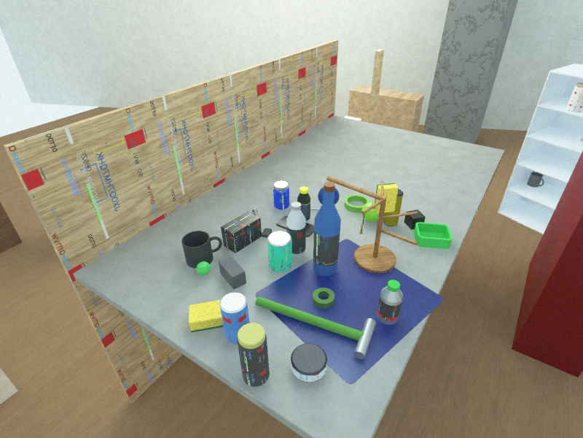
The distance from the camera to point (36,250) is 2.43 m.
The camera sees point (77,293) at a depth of 1.20 m.
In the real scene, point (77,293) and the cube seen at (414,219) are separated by 1.16 m, point to point.
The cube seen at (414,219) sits 1.29 m from the camera.
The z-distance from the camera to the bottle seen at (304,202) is 1.33 m.
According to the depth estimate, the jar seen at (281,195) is 1.40 m from the camera.
